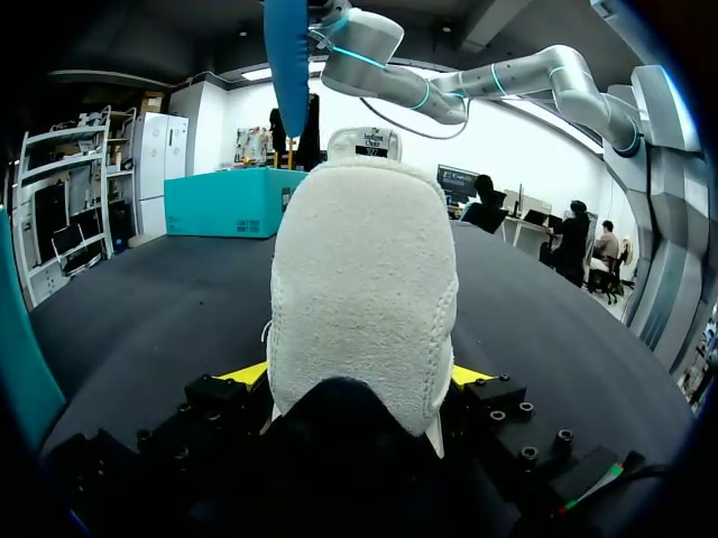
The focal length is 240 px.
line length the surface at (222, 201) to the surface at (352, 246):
18 in
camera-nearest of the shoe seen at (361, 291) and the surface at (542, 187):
the shoe seen at (361, 291)
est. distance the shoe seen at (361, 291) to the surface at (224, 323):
7 in
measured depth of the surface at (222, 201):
16 in
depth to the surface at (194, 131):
87 in
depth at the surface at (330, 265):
3 in
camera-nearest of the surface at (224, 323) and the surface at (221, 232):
the surface at (224, 323)
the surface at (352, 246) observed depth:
3 in
